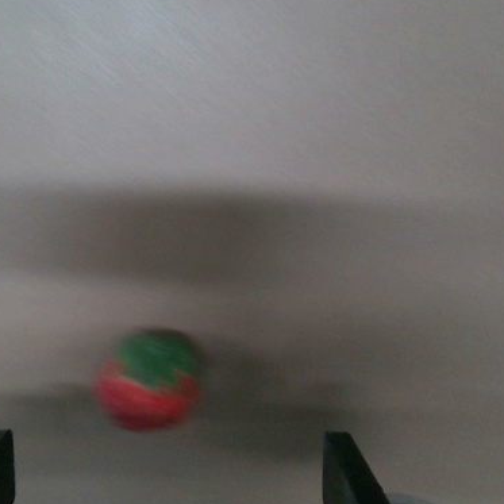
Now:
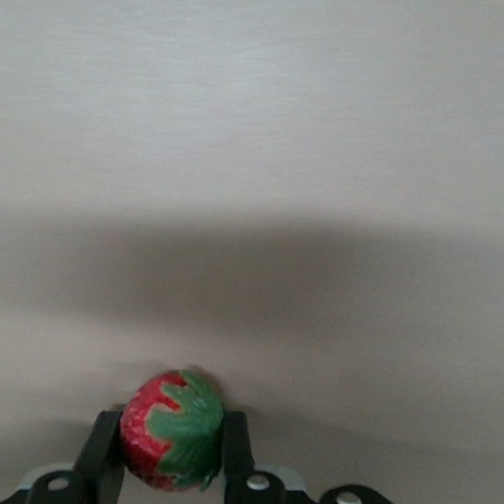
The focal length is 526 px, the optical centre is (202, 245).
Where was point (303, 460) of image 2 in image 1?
[212, 354]
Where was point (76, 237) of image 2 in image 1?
[5, 173]
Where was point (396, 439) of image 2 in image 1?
[287, 332]
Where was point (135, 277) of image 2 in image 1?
[60, 207]
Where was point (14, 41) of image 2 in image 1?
out of view
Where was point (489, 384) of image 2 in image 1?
[359, 282]
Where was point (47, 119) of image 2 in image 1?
out of view
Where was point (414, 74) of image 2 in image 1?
[288, 24]
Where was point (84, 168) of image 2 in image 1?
[8, 111]
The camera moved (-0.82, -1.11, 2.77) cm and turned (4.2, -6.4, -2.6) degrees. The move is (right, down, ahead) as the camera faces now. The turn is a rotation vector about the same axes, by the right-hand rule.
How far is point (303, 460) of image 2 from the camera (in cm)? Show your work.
In image 1: (212, 354)
Lens distortion: small
Without the rotation = (212, 354) rotated by (-4.2, 6.4, 2.6) degrees = (266, 398)
Disparity in y = 398 - 460 = -62 px
Pixels from centre = 398 - 245 = 153 px
Depth = (focal length * move down - pixels from centre * move ahead) / disparity = (526 * (-1.11) - 153 * 2.77) / (-62) = (-583.86 - 423.81) / (-62) = -1007.67 / (-62) = 16.3 cm
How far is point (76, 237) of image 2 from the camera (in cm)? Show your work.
In image 1: (5, 173)
Lens distortion: small
Without the rotation = (5, 173) rotated by (-4.2, 6.4, 2.6) degrees = (73, 207)
Disparity in y = 207 - 237 = -30 px
Pixels from centre = 207 - 245 = -38 px
Depth = (focal length * move down - pixels from centre * move ahead) / disparity = (526 * (-1.11) - (-38) * 2.77) / (-30) = (-583.86 - (-105.26)) / (-30) = -478.6 / (-30) = 16.0 cm
